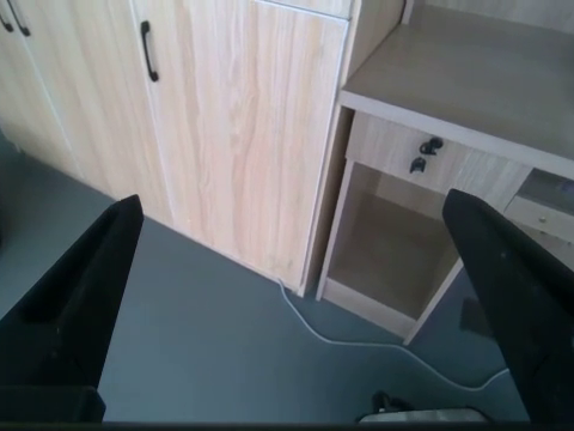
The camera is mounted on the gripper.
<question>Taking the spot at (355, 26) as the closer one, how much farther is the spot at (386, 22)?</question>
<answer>16.4 cm</answer>
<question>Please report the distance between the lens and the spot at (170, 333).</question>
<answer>106.1 cm</answer>
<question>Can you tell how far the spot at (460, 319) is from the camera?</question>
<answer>117.1 cm</answer>
